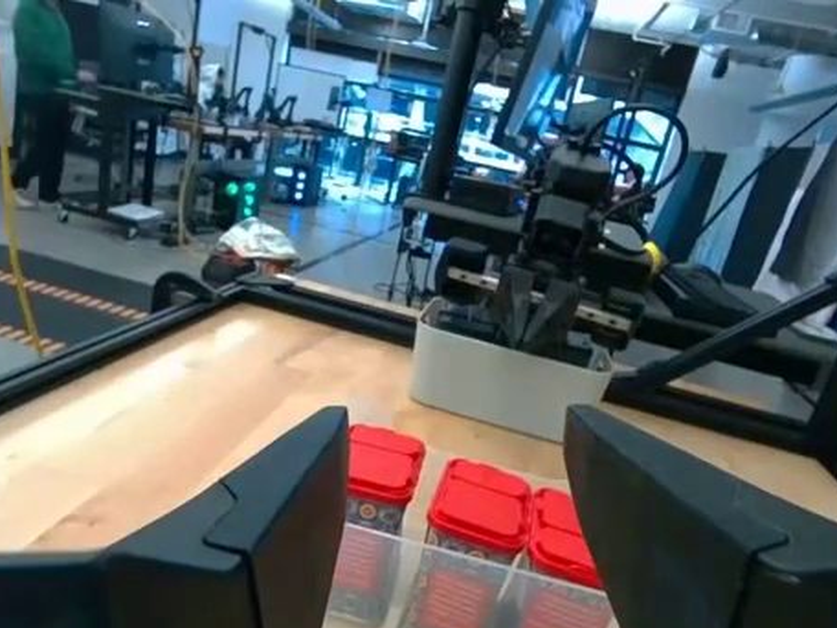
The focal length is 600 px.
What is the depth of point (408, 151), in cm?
490.1
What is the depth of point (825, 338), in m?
0.94
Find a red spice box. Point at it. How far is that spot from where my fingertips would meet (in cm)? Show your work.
Where the fingertips would meet: at (451, 440), depth ~ 11.0 cm
Red spice box: at (478, 513), depth ~ 28.7 cm
Ahead = object depth - fingertip depth = 28.7 - 11.0 = 17.7 cm
Right of the fingertips ~ 3.0 cm
Down from the fingertips ~ 6.6 cm
Distance = sqrt(ahead**2 + right**2 + down**2) = sqrt(17.7**2 + 3.0**2 + 6.6**2) = 19.1 cm
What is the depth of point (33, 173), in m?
4.19
